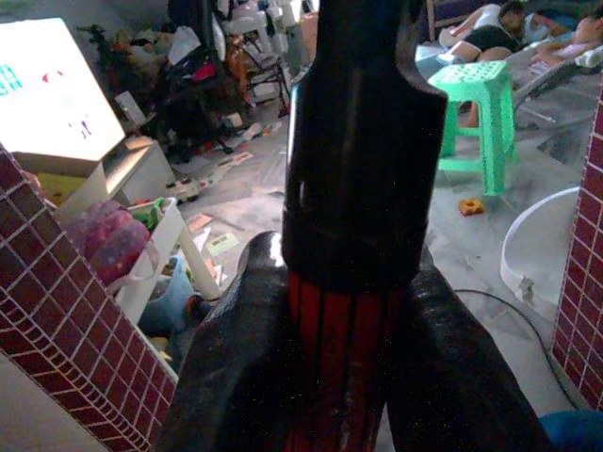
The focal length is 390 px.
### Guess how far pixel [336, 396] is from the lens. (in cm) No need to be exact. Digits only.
7

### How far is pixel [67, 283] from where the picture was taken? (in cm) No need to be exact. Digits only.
63

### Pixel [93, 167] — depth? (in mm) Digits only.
1075

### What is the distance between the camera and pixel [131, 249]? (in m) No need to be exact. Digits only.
0.91

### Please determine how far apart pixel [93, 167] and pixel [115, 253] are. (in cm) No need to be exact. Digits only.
35

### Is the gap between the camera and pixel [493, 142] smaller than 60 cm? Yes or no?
no

